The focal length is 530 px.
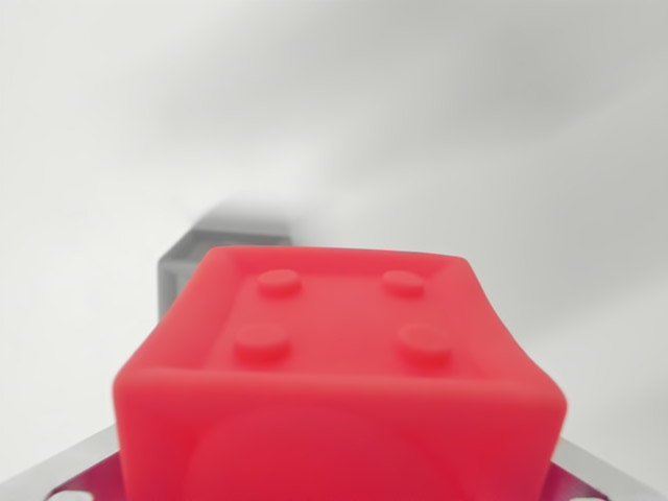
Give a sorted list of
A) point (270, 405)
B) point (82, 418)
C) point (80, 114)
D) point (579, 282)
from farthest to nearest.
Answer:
point (82, 418)
point (579, 282)
point (80, 114)
point (270, 405)

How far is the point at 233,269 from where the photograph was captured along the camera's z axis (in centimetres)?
9.5

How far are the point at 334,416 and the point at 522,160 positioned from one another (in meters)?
0.236

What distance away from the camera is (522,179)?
275mm

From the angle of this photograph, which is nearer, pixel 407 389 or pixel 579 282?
pixel 407 389

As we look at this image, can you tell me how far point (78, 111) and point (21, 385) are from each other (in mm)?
167

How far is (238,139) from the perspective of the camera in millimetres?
270

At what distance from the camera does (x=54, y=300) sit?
0.298 meters

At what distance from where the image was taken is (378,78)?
26.1cm

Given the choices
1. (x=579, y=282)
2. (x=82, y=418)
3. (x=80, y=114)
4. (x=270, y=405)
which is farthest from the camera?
(x=82, y=418)

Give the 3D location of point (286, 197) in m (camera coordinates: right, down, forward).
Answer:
(-0.030, -0.029, 0.279)

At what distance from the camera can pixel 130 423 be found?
6.7cm

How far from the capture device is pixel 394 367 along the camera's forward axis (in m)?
0.070

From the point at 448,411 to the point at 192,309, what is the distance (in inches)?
1.57

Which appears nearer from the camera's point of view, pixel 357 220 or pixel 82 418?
pixel 357 220

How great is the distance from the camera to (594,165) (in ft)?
0.894

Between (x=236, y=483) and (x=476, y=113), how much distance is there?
23.3 cm

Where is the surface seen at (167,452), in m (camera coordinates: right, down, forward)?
(-0.023, 0.026, 0.069)

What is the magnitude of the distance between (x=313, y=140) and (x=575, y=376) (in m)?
0.202

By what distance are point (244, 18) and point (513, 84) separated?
0.439ft

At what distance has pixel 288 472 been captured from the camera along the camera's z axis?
70 mm

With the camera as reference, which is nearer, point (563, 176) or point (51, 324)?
point (563, 176)

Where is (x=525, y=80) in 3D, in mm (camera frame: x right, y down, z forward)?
(90, -84, 261)
